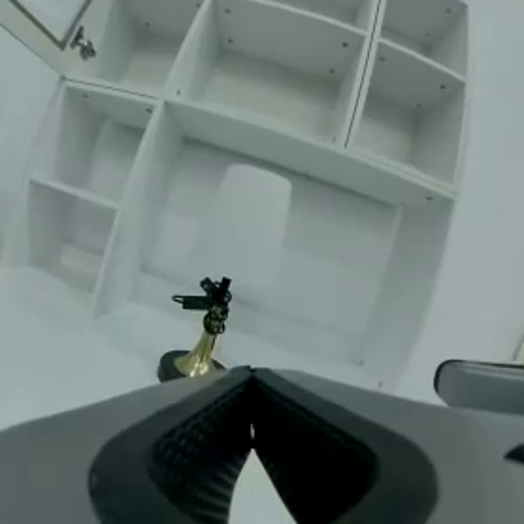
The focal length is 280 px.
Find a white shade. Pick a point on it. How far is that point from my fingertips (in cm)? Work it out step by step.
Where the fingertips would meet: pixel (270, 356), depth ~ 11.0 cm
White shade: pixel (240, 240), depth ~ 42.6 cm
Ahead = object depth - fingertip depth = 42.6 - 11.0 = 31.6 cm
Right of the fingertips ~ -2.4 cm
Down from the fingertips ~ -3.0 cm
Straight-line distance = sqrt(ahead**2 + right**2 + down**2) = sqrt(31.6**2 + (-2.4)**2 + (-3.0)**2) = 31.8 cm
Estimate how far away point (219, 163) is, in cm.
84.4
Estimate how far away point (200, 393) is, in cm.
9.2
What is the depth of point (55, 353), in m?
0.398
